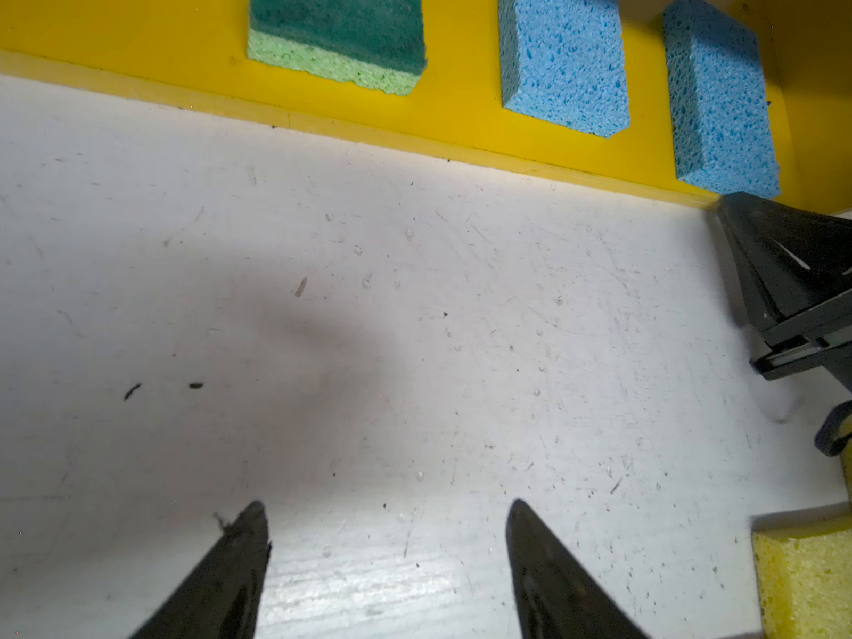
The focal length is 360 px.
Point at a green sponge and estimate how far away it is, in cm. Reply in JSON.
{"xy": [350, 41], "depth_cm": 13.9}
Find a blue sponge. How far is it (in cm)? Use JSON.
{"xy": [563, 54], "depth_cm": 18.6}
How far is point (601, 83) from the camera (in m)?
0.193
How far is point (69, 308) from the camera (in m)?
0.122
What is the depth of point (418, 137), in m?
0.166
